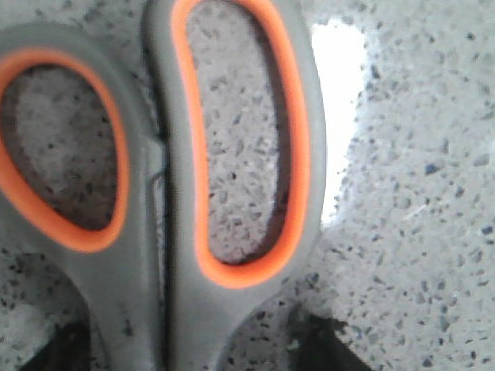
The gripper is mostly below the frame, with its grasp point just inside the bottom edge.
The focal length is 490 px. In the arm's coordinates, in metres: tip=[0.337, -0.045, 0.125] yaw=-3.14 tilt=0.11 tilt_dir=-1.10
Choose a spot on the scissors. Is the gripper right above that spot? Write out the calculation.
Scissors: at (165, 352)
Going straight down, the gripper lands at: (194, 362)
Error right in the picture ≈ -0.007 m
Error up in the picture ≈ 0.002 m
Picture right, in the arm's axes = (cos(yaw), sin(yaw)) = (cos(-3.14), sin(-3.14)) = (-1.000, -0.002)
Picture up, in the arm's axes = (-sin(yaw), cos(yaw)) = (0.002, -1.000)
Move = error right × picture right + error up × picture up = -0.007 × (-1.000, -0.002) + 0.002 × (0.002, -1.000) = (0.007, -0.002) m
Target = tip + move = (0.337, -0.045) + (0.007, -0.002) = (0.344, -0.047) m
Distance to move = √(0.007² + (-0.002)²) = 0.007 m
Lined up (within 0.02 m)? 0.007 < 0.02, so yes
